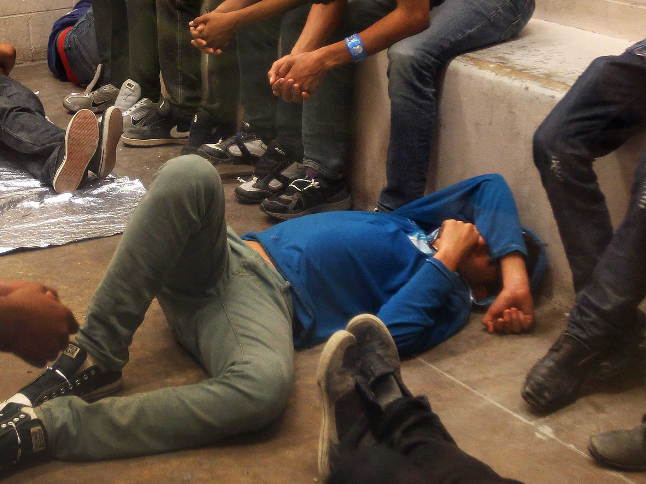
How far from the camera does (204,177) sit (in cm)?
159

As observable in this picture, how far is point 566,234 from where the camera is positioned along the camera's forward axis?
189 cm

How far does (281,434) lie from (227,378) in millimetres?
123

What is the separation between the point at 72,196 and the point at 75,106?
12.5 inches

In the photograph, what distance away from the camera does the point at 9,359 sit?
5.26 ft

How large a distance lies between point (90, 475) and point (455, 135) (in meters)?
1.22

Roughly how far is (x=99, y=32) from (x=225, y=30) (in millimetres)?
537

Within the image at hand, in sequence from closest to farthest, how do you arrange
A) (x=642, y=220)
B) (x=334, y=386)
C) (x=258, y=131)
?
(x=334, y=386)
(x=642, y=220)
(x=258, y=131)

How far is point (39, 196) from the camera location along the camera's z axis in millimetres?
2522

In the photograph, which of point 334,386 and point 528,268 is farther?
point 528,268

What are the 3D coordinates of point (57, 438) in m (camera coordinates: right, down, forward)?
(-0.37, 0.28, 1.42)

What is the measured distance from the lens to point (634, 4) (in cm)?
228

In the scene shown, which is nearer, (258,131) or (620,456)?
(620,456)

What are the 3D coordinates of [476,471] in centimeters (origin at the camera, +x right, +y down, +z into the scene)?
(15, 22, 103)

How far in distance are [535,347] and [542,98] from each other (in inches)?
20.4

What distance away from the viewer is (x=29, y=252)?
87.0 inches

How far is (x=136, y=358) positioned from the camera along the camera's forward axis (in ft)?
5.62

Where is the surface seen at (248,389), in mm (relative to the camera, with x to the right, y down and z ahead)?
(-111, 218, 1519)

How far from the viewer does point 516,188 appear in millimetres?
2106

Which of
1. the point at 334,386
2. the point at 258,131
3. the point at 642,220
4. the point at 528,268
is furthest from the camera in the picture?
the point at 258,131

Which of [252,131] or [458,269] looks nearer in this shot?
[458,269]

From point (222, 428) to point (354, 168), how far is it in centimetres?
119

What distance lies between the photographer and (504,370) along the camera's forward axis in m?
1.71
